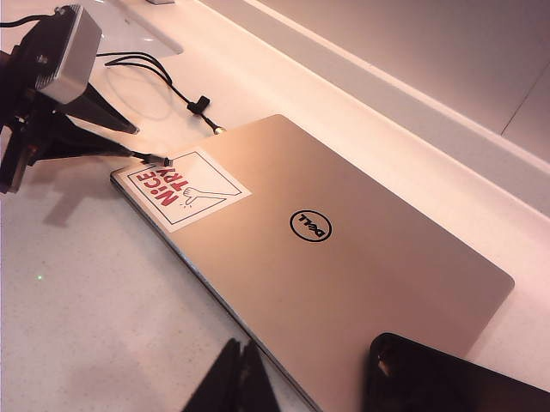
How far is the black phone located at column 447, row 381 displaced sideways from the gripper fingers? Report lengths in meters. Return JSON. Use signs: + is right. Answer: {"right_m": 0.12}
How far is the red-lettered sticker located at column 185, row 188 displaced sideways from the gripper fingers? Report lengths in meters. Return JSON. Use signs: + is right. Answer: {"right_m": -0.09}
How far ahead of the fingertips, in the direction they point, is the red-lettered sticker located at column 185, row 188? Report lengths in meters. Return JSON. Answer: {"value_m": 0.26}
Would moving the gripper 0.2 metres in its pointing direction leave it still before the black phone located at column 447, row 381? Return JSON. Answer: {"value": false}
how far up or down should you move the gripper, in its own frame, to line up on the black phone located at column 447, row 381? Report lengths in meters. Return JSON. Count up as positive. Answer: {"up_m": -0.16}
